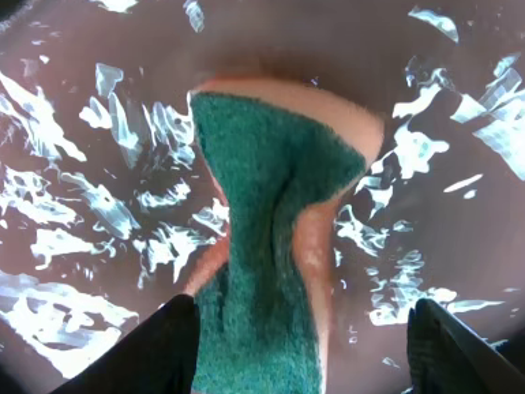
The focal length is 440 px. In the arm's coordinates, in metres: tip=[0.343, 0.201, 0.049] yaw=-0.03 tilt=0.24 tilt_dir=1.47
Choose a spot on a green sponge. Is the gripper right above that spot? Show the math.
Green sponge: pixel (282, 162)
Going straight down, the gripper lands at: (298, 264)
Gap right in the image: about -0.005 m
Gap up in the image: about 0.029 m
Image right, in the arm's axes = (cos(yaw), sin(yaw)) = (cos(-0.03), sin(-0.03)) = (1.000, -0.030)
Image up, in the arm's axes = (-sin(yaw), cos(yaw)) = (0.030, 1.000)
Move = gap right * image right + gap up * image up = -0.005 * (1.000, -0.030) + 0.029 * (0.030, 1.000) = (-0.004, 0.029) m
Goal = tip + move = (0.343, 0.201) + (-0.004, 0.029) = (0.339, 0.230) m
Distance to move = sqrt((-0.004)^2 + 0.029^2) = 0.029 m
Lined up (within 0.02 m)? 0.029 >= 0.02, so no
